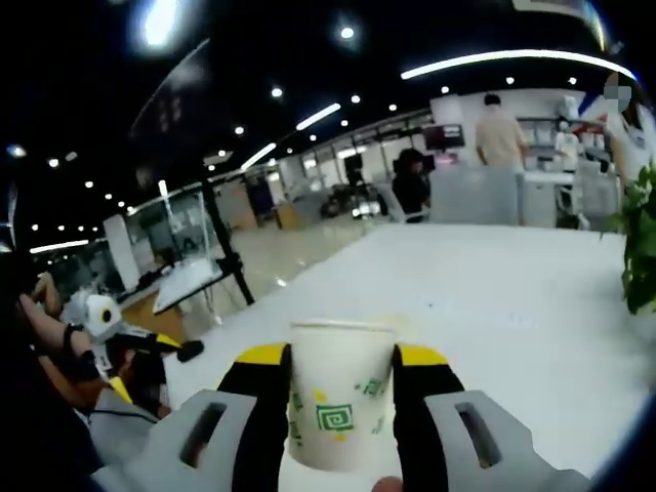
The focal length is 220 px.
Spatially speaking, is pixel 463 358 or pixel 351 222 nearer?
pixel 463 358

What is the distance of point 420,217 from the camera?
1.979m

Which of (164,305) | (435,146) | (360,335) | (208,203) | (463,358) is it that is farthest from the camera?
(435,146)

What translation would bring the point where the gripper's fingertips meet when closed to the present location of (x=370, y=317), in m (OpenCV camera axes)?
(0.062, 0.101, 0.358)

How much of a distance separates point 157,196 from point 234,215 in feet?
7.631

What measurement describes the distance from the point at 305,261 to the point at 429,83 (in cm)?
437.6

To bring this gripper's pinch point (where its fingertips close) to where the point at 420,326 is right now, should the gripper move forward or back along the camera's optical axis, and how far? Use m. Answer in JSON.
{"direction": "forward", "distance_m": 0.280}

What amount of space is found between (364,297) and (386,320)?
0.230 m

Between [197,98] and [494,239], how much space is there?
107.5cm

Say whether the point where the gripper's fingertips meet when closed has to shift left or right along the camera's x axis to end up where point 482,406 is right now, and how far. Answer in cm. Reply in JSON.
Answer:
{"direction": "right", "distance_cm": 3.6}

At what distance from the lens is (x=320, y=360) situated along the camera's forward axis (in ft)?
0.298

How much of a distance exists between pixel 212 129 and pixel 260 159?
5498mm

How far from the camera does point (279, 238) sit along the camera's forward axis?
5.160m

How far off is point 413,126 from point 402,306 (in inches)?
217.09

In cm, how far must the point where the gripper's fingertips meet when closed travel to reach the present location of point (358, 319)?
38.1

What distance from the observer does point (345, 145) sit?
209.87 inches

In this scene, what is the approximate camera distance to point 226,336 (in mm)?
525

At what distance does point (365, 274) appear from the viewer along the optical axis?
0.702 metres

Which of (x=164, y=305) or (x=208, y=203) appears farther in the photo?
(x=208, y=203)

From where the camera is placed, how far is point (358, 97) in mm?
3411

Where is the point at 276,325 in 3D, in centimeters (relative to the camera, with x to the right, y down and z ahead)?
(-16.7, 20.2, 54.0)

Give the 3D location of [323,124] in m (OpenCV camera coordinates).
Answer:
(-0.421, -3.373, 5.167)

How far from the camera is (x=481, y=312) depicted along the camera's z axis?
37.9 centimetres

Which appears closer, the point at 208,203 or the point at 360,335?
the point at 360,335

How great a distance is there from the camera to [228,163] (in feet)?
16.582

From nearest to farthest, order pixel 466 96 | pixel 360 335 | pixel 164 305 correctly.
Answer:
1. pixel 360 335
2. pixel 164 305
3. pixel 466 96

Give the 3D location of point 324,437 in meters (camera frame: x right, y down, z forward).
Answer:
(-0.007, 0.091, 0.077)
